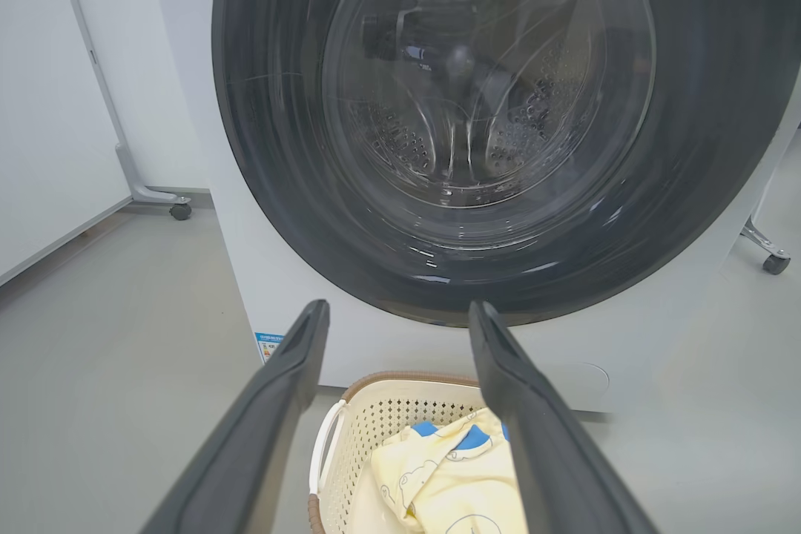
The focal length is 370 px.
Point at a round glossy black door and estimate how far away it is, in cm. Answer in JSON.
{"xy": [279, 185], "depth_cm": 36.5}
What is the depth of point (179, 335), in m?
0.709
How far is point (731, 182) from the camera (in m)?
0.291
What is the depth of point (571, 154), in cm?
36.6
